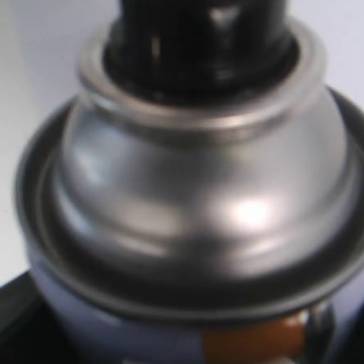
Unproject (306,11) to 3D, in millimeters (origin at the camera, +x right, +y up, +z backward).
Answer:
(55, 76, -173)

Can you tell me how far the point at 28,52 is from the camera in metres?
0.185

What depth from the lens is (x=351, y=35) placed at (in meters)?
0.175

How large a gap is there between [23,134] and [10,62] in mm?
33

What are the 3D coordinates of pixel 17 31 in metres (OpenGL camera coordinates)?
(-0.074, 0.068, -0.183)

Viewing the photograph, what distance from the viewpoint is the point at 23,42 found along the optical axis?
184 mm

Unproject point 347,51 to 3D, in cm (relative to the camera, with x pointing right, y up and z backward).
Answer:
(7.5, 5.9, -17.7)

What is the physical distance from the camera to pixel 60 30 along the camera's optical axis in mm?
181

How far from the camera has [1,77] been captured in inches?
7.44

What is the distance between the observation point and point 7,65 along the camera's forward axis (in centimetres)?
18.7

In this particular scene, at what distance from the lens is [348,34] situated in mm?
175

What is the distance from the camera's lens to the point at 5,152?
0.651 feet

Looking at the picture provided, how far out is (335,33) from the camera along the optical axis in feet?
0.575
